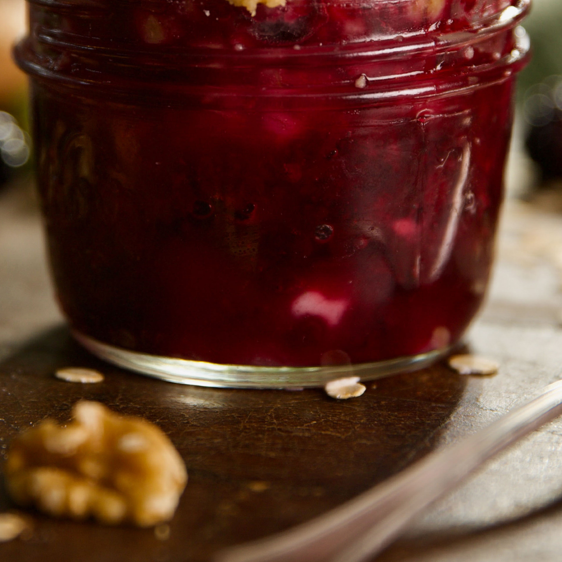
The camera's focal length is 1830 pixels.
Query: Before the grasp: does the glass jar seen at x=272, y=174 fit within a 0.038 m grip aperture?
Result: No.
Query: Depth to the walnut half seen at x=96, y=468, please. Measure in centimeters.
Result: Approximately 21.9 cm.
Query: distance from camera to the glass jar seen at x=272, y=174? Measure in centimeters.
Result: Approximately 23.7 cm.
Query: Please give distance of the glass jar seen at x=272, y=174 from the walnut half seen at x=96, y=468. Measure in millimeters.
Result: Approximately 44 mm.
